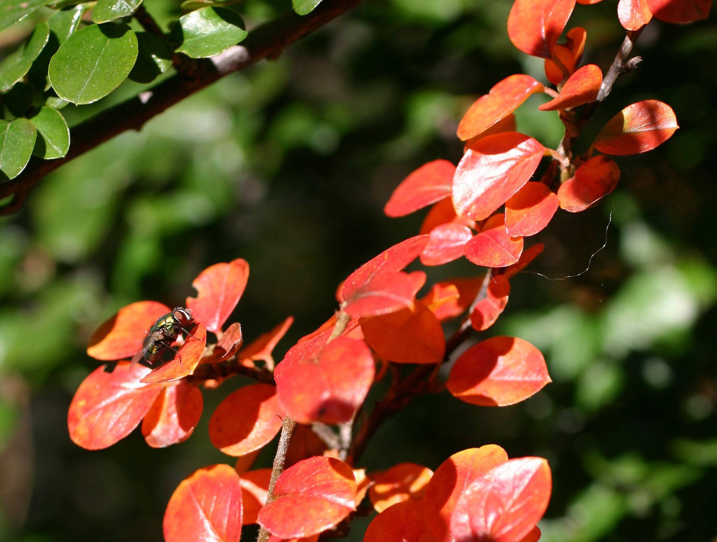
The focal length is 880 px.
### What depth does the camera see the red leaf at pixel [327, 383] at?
Roughly 11.1 cm.

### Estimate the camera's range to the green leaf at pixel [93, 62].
Roughly 14.2 cm.

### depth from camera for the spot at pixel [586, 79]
Roughly 13.0 cm.

